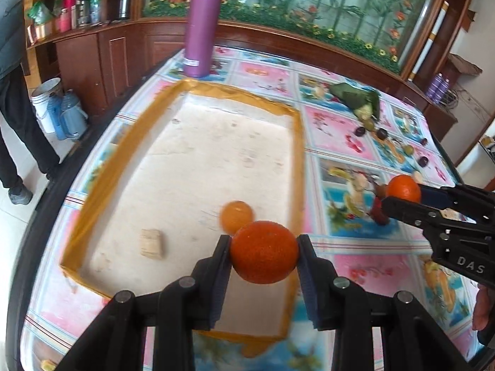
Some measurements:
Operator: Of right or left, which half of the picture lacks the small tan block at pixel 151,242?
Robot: right
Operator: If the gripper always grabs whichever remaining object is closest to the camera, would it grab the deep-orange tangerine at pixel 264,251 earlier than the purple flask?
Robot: yes
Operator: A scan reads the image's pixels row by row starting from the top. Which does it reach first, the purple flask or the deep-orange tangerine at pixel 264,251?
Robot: the purple flask
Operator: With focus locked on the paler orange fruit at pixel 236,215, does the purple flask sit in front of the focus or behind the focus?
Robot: behind the focus
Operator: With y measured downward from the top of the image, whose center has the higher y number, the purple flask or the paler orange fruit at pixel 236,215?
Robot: the paler orange fruit
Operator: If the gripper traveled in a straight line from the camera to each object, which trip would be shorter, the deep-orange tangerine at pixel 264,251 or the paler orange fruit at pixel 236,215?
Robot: the deep-orange tangerine
